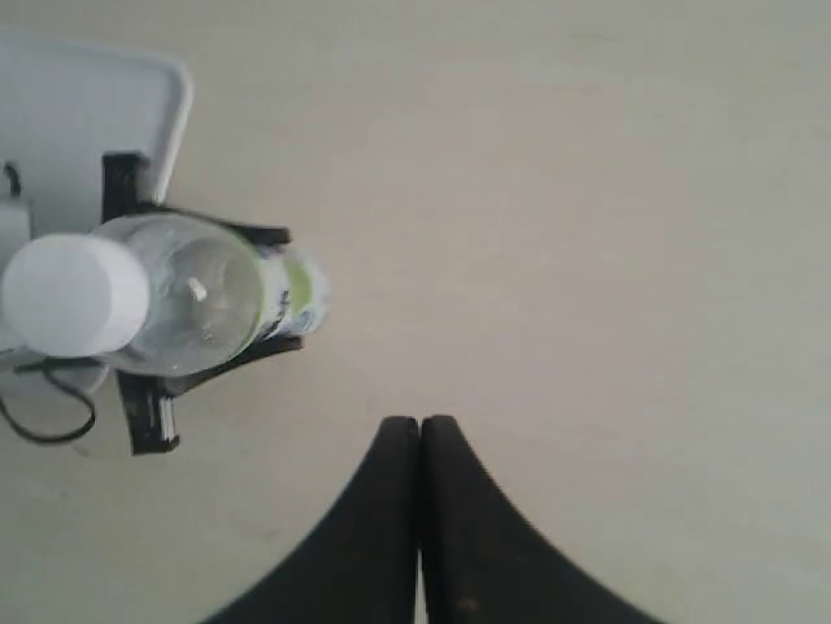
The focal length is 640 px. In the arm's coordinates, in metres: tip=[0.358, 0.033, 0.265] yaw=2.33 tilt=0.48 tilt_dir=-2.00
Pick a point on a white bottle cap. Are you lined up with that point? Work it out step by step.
White bottle cap: at (73, 289)
Where the gripper would land: (492, 380)
Error right in the image ≈ -0.118 m
Error up in the image ≈ 0.037 m
Image right, in the arm's axes = (cos(yaw), sin(yaw)) = (cos(2.33), sin(2.33)) = (-0.688, 0.725)
Image up, in the arm's axes = (-sin(yaw), cos(yaw)) = (-0.725, -0.688)
Move = error right * image right + error up * image up = -0.118 * (-0.688, 0.725) + 0.037 * (-0.725, -0.688) = (0.054, -0.111) m
Goal = tip + move = (0.358, 0.033) + (0.054, -0.111) = (0.412, -0.078) m
Length of the move = sqrt(0.054^2 + (-0.111)^2) = 0.123 m
Lined up (within 0.02 m)? 0.123 >= 0.02, so no
